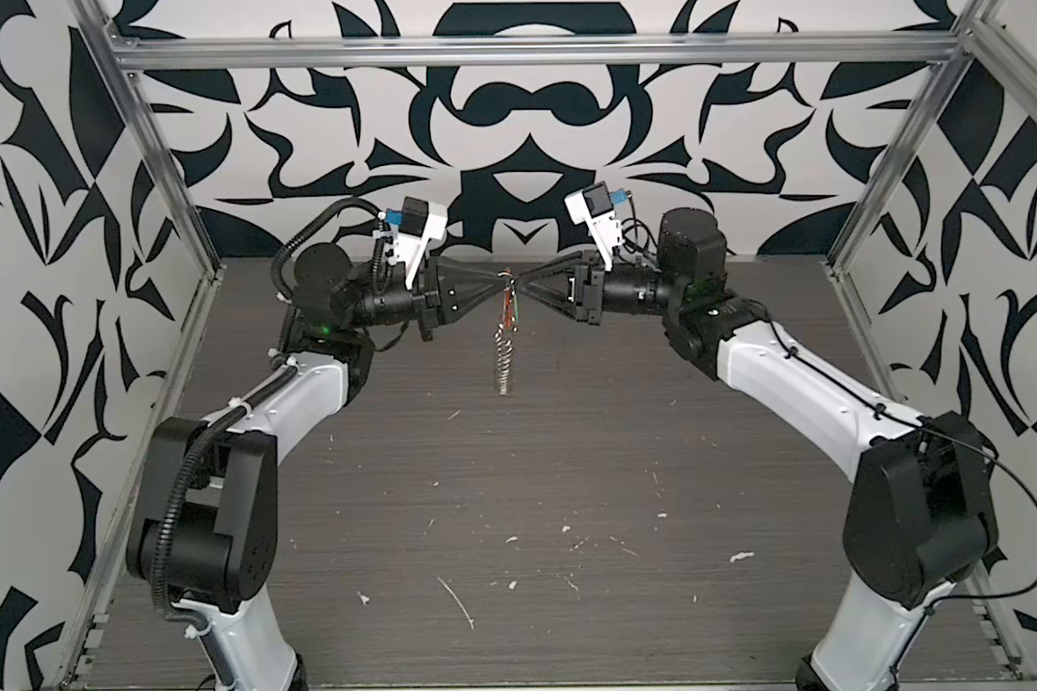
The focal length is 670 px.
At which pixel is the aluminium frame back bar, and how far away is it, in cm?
(117, 43), 93.8 cm
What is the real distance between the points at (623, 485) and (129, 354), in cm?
77.4
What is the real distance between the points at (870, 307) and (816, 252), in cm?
14.7
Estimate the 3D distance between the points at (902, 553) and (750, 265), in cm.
85.2
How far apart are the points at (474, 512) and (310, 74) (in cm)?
69.1
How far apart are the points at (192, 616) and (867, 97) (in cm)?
114.0
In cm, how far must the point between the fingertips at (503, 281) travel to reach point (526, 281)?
2.6
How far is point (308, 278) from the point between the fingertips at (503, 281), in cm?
21.7
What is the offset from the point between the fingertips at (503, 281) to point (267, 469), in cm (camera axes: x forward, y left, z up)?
-24.9, 18.3, -16.1
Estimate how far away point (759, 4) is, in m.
0.930
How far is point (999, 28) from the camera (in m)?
0.900
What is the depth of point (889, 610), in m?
0.536
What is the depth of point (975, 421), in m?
0.943
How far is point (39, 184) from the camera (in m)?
0.829
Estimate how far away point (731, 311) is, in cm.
67.1
